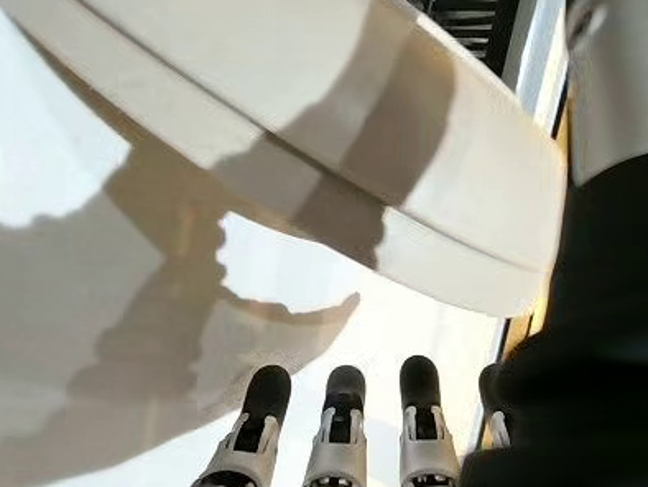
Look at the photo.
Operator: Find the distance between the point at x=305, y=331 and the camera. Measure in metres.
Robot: 0.196
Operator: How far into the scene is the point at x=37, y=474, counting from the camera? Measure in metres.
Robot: 0.119
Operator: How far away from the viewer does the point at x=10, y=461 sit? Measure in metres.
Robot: 0.114
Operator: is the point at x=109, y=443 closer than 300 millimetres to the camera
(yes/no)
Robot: Yes.
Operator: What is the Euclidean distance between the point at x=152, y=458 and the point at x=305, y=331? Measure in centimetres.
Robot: 6.9
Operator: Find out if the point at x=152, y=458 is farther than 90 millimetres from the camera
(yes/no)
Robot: Yes.
